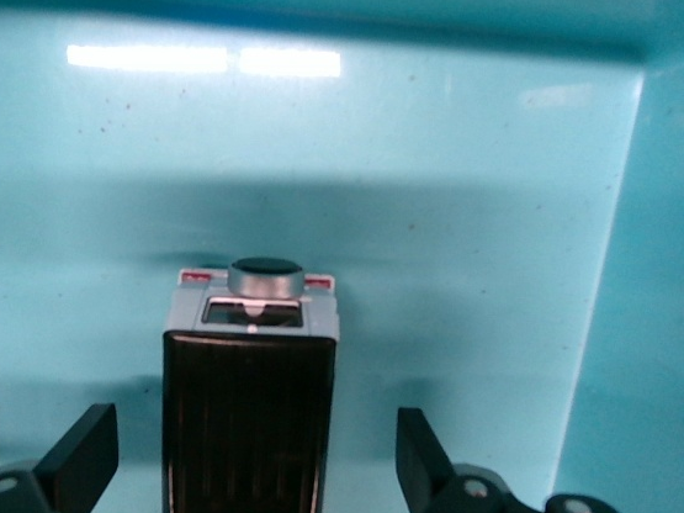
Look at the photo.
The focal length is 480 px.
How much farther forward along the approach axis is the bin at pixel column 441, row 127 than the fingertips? 0.005 meters
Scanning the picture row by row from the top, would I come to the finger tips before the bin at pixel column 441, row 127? no
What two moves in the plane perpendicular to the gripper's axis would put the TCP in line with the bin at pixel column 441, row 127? 0.060 meters right; 0.099 meters up
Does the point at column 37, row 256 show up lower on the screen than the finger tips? no
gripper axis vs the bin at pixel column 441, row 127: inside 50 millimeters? no
